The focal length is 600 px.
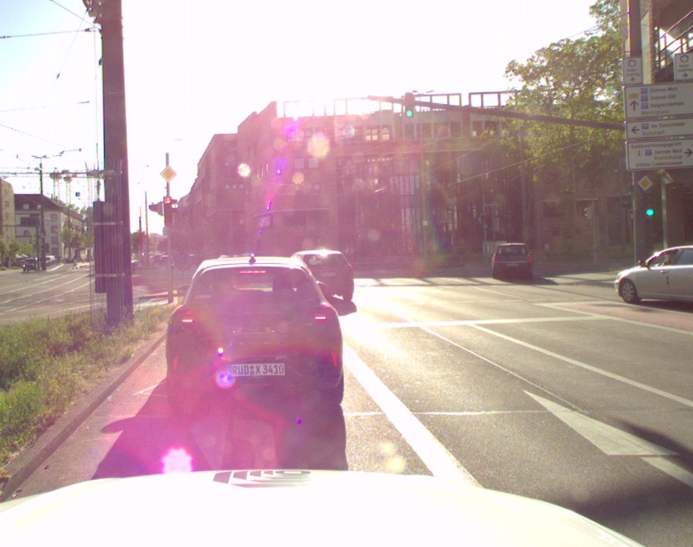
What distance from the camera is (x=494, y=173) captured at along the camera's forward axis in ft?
186

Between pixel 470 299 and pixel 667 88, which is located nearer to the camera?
pixel 470 299

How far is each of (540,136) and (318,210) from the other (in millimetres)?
35968

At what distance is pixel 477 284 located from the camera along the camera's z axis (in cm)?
2495

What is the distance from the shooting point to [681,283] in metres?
14.8

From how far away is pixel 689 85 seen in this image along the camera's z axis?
21703mm

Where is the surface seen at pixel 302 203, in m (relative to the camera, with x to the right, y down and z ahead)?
(-6.09, -8.75, 74.38)

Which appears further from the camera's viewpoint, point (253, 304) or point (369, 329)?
point (369, 329)

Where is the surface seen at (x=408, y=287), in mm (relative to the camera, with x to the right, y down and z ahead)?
(2081, 481, 23026)

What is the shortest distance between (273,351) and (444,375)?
272 cm

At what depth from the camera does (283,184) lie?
74.0 meters

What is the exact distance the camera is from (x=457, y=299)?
17602mm

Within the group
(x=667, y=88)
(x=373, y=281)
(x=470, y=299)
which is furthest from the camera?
(x=373, y=281)

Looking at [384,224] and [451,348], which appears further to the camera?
[384,224]

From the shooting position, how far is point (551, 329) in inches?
446

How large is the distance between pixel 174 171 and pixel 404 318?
29.6 ft

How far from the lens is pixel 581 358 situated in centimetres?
857

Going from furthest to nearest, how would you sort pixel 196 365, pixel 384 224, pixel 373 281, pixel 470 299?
pixel 384 224 → pixel 373 281 → pixel 470 299 → pixel 196 365

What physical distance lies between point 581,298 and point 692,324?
5779 millimetres

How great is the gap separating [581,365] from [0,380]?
6.96 meters

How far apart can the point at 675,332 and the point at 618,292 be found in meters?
9.18

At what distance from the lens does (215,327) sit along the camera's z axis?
5452 mm

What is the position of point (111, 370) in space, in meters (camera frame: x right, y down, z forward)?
(-2.85, 1.15, 6.83)
